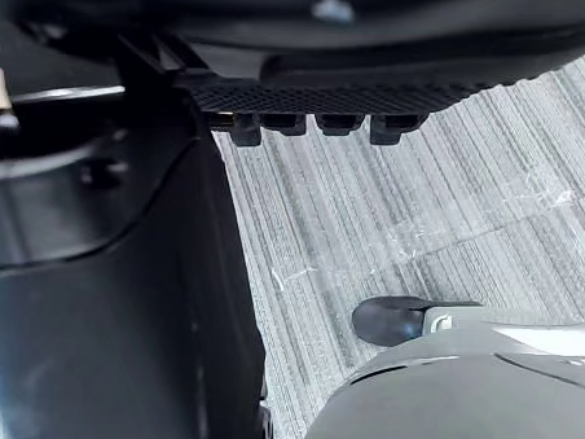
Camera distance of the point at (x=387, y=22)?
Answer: Around 5.7 cm
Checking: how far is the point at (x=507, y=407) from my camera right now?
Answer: Around 5.7 cm
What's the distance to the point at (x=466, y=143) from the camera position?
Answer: Around 62.8 cm
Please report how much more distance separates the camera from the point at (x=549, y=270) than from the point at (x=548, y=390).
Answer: Around 50.4 cm
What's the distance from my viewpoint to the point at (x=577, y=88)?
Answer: Around 60.9 cm
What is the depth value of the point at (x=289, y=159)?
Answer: Around 68.8 cm
